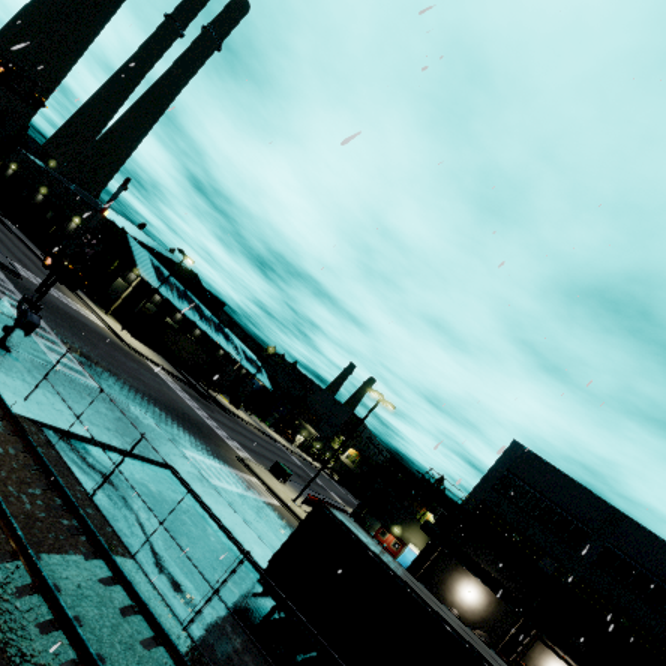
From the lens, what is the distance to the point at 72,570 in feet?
26.3

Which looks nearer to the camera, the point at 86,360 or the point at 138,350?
the point at 86,360

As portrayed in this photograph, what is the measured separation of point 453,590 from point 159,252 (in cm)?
4573

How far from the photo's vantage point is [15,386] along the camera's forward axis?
533 inches

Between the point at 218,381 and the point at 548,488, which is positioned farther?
the point at 218,381

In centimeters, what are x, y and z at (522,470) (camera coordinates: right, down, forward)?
(1473, 1113, 3933)

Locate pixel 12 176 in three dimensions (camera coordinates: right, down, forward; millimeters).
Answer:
(-43097, -20800, 61691)

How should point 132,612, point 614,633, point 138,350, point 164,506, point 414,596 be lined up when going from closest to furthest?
point 132,612 < point 414,596 < point 164,506 < point 614,633 < point 138,350

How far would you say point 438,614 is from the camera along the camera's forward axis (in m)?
11.3

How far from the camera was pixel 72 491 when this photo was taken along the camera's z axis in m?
10.6

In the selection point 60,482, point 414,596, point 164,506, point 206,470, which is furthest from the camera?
point 206,470

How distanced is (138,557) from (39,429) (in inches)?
194

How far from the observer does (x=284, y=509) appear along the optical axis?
30.3 m

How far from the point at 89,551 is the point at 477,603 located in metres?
35.1

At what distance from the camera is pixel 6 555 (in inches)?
276

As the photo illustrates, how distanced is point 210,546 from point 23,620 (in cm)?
987

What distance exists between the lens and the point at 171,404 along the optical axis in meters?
32.7

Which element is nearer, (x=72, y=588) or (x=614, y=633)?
(x=72, y=588)

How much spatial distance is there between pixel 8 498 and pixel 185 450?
15.8 meters

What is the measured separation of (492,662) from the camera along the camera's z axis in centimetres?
1105

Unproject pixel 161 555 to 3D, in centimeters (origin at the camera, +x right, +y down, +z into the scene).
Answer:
(-478, 620, 1226)

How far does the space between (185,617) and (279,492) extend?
23.4 meters

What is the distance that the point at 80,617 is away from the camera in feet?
23.4
